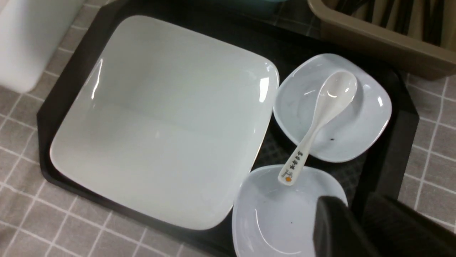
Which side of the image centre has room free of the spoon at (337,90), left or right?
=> Left.
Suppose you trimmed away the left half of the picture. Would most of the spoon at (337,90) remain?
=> Yes.
